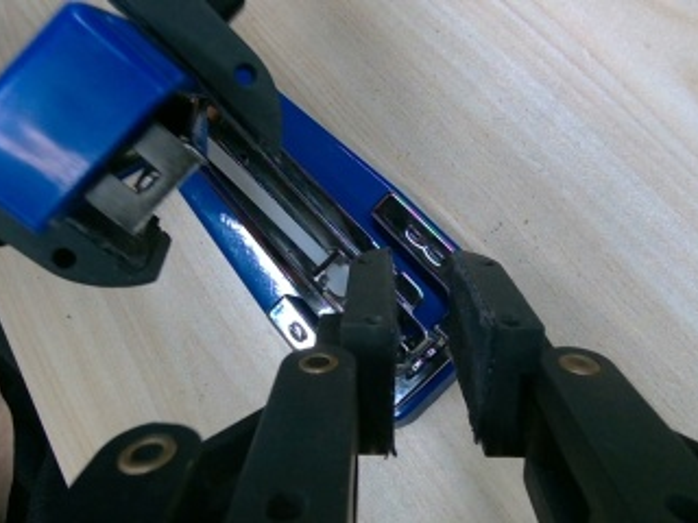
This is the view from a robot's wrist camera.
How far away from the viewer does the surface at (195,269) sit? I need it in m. About 0.174 m from the camera.
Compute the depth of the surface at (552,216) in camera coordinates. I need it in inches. Maybe 5.5 in.
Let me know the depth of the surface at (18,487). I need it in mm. Estimated at 220 mm.
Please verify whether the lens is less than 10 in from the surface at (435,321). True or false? True.
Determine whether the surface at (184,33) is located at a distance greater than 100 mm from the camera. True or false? False.
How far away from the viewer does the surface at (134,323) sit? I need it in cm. 17.7 cm.
